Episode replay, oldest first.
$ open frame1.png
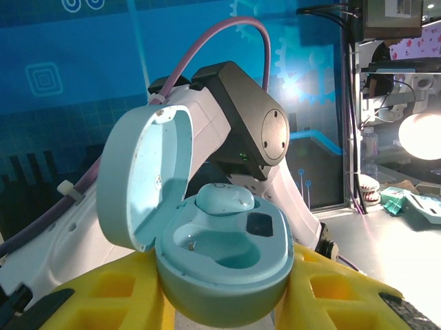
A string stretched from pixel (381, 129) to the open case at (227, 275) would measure 135 cm.
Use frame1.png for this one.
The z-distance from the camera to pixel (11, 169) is 70 cm.
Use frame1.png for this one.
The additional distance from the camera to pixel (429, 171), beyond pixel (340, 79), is 33 cm.
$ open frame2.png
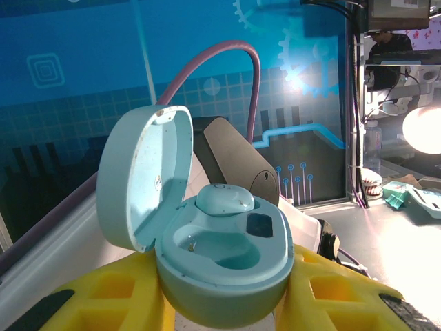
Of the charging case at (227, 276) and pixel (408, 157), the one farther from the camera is pixel (408, 157).
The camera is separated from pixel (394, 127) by 118 cm.
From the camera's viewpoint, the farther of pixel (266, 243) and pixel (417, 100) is pixel (417, 100).
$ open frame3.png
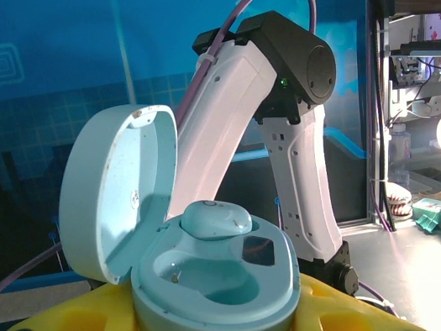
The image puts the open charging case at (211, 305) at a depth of 7 cm.
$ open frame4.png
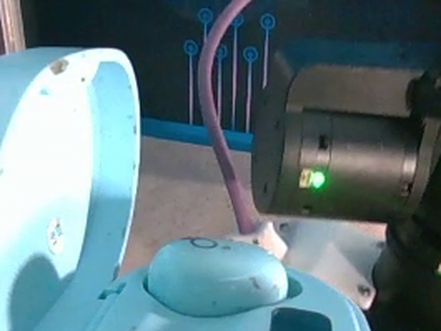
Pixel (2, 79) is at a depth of 6 cm.
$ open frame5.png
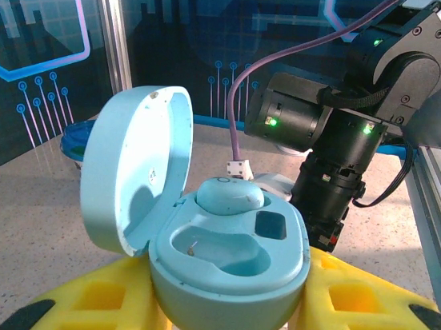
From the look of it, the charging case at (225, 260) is 7 cm from the camera.
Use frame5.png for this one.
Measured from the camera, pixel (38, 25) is 59 cm away.
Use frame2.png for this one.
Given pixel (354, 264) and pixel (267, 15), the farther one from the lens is pixel (267, 15).
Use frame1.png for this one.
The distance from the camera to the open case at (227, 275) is 6 cm.
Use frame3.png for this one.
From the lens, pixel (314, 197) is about 38 cm away.
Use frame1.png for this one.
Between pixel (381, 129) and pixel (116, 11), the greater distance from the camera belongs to pixel (381, 129).
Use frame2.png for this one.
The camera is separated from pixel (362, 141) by 73 cm.
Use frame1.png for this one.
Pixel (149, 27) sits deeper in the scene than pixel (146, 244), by 56 cm.
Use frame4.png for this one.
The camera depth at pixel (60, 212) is 10 cm.
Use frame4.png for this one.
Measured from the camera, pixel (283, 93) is 25 cm away.
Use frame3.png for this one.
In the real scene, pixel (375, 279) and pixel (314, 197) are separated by 31 cm, point to point.
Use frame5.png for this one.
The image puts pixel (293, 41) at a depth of 64 cm.
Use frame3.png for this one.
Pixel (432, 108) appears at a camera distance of 110 cm.
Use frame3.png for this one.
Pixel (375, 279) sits 58 cm from the camera.
